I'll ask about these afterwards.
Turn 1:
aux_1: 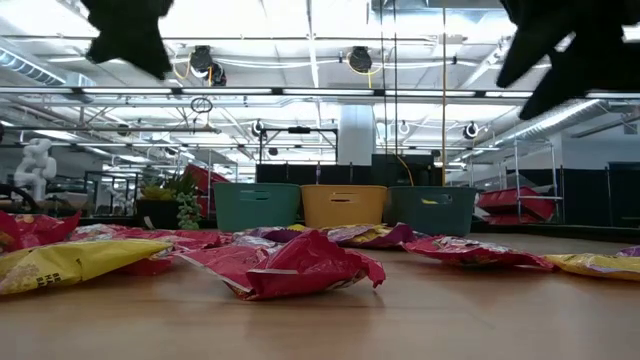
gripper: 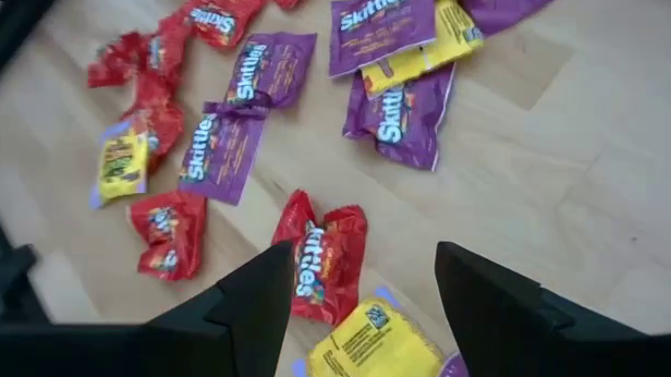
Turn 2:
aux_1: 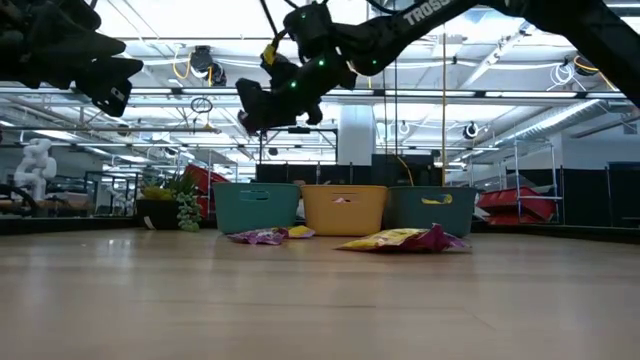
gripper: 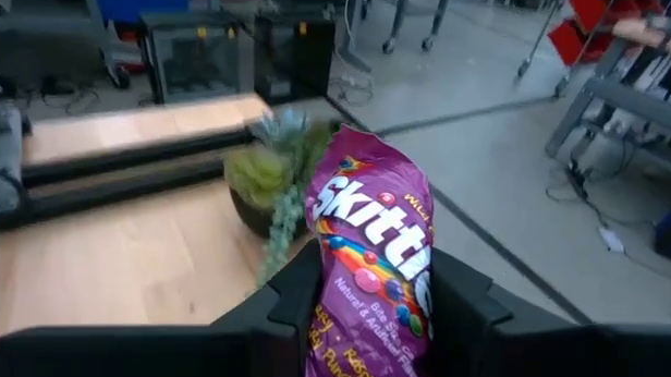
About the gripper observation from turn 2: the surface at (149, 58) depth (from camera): 187.1 cm
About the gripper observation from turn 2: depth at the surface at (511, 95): 323.9 cm
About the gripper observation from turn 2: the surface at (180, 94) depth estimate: 205.6 cm
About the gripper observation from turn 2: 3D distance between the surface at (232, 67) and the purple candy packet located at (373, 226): 231.3 cm
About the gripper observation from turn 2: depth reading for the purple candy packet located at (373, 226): 9.0 cm
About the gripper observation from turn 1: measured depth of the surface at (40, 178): 37.4 cm
